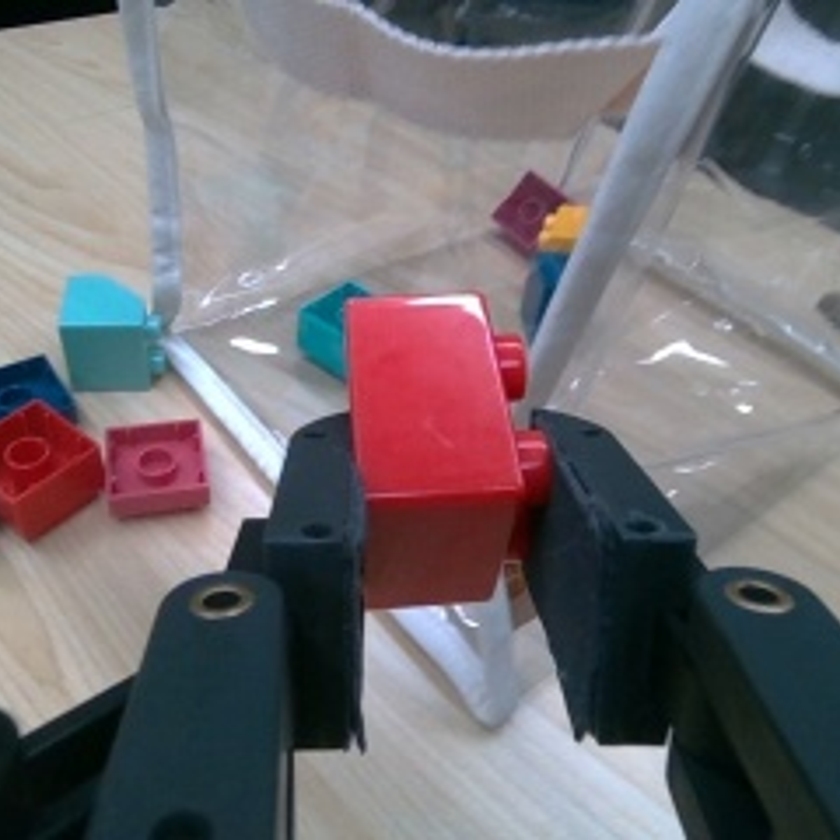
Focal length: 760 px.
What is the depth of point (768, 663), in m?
0.061
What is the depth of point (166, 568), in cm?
23.4
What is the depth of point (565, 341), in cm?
14.9
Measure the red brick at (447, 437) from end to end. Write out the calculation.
Actual size ≈ 4.4 cm
Edges: (436, 296), (460, 600)
Apparent size = √((460 − 436)² + (600 − 296)²) = 305 px
